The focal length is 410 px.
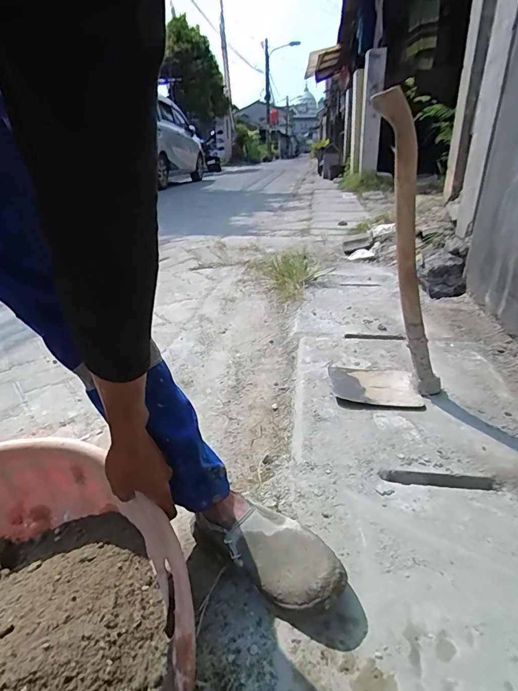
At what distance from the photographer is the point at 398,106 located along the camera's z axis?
740 mm

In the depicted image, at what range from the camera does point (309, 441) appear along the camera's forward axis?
0.818 metres

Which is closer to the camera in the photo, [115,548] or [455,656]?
[455,656]

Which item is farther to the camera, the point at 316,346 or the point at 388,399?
the point at 316,346

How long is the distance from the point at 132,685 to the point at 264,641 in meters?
0.157

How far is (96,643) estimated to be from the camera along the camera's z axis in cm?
45.4

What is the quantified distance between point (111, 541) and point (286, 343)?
86.6 cm

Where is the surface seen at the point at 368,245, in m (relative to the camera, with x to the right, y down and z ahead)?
(0.651, -0.589, 2.471)

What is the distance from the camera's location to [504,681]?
1.431 feet

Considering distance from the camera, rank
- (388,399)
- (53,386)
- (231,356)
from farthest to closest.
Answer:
(231,356) → (53,386) → (388,399)

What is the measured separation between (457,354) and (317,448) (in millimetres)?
627

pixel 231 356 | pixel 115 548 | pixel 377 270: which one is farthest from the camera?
pixel 377 270

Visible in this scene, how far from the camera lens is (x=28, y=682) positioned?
40.7 centimetres

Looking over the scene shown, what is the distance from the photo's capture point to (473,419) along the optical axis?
0.894 metres

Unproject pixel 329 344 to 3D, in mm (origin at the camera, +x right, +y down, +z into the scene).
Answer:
(215, -2, 1247)

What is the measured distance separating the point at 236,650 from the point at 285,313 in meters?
1.221

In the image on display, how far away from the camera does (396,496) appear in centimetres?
68.4

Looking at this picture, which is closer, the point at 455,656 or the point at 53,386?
the point at 455,656

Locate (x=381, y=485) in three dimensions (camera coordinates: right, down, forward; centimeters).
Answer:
(21.5, 24.6, 70.7)

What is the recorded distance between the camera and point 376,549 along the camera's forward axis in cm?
58.5

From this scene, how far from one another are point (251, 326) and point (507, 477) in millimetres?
965

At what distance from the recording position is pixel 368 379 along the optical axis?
3.378 ft

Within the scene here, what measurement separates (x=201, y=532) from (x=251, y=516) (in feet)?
0.382
